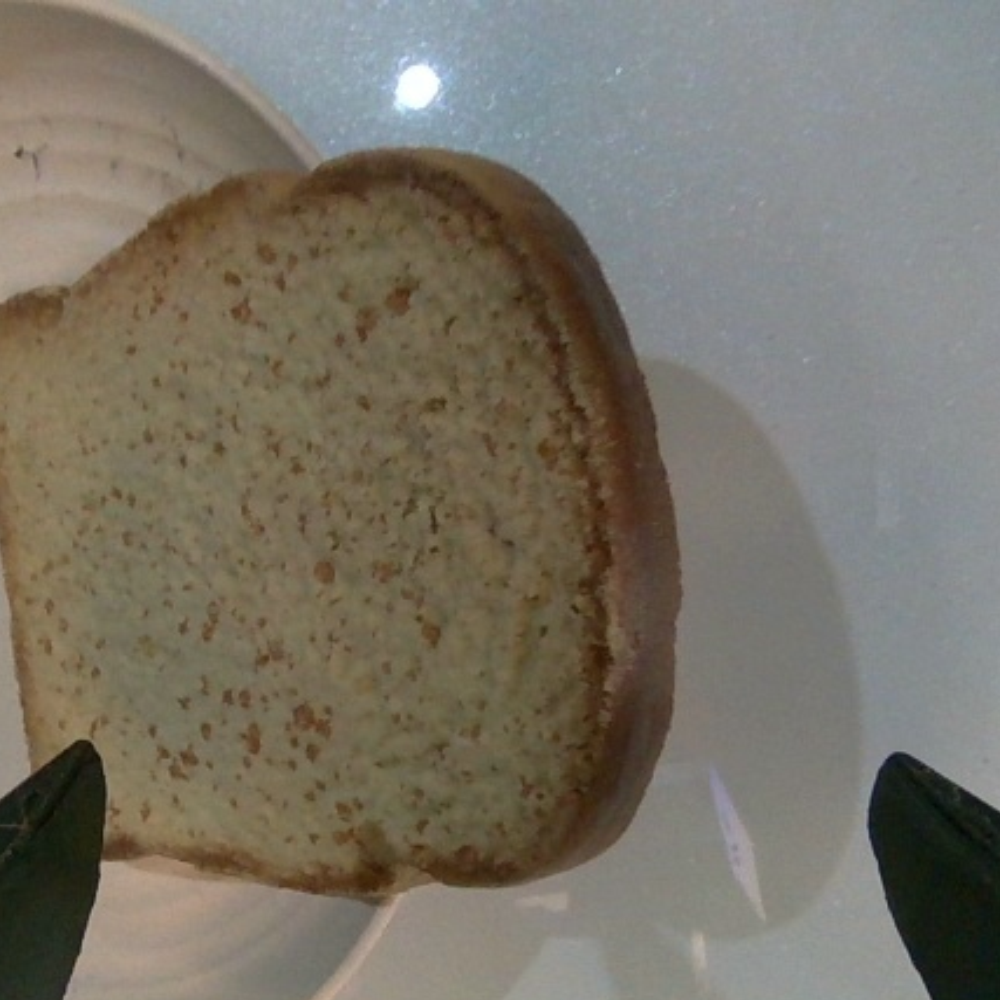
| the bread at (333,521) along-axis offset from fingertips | 4.2 cm |
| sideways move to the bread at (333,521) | Left by 1.9 cm |
